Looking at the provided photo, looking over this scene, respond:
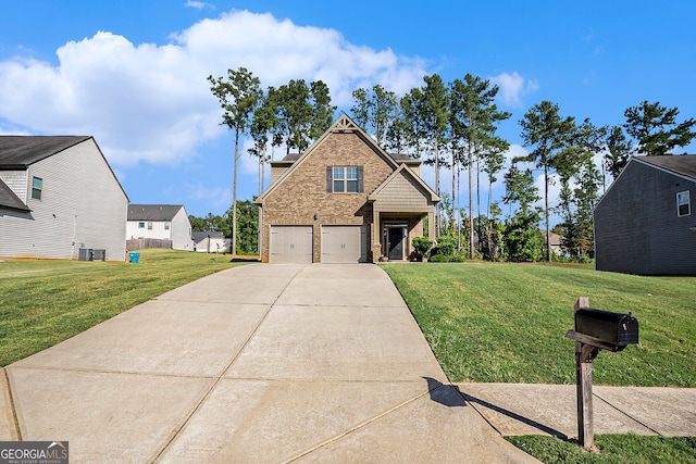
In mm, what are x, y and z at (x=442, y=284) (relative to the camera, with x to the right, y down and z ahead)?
(2792, 1549, 10672)

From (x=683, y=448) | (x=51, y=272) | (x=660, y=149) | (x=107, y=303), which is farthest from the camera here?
(x=660, y=149)

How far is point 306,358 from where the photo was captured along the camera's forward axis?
5637 mm

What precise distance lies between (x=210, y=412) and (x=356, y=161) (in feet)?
58.9

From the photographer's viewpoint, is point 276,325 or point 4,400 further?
point 276,325

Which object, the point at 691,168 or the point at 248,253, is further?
the point at 248,253

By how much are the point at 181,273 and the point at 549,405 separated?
1153cm

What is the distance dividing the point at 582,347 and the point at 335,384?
2.93 metres

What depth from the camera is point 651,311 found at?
8.45 metres

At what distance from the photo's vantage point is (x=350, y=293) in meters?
9.73

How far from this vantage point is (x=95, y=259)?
2638 centimetres

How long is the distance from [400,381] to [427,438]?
4.15 ft

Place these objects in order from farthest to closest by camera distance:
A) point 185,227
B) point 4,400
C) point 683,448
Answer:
point 185,227, point 4,400, point 683,448

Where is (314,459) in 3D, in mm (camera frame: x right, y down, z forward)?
(-304, 2081, 3293)

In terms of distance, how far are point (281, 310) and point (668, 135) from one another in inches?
2032

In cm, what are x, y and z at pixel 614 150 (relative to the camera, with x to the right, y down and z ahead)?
(3485, -1065, 4694)

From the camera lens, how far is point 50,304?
318 inches

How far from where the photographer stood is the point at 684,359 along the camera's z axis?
235 inches

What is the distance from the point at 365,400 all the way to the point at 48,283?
35.2 ft

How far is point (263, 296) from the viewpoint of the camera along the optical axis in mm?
9188

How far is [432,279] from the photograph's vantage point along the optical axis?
11.4 m

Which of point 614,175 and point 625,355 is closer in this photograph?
point 625,355

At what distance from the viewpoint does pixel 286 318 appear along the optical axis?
24.4ft
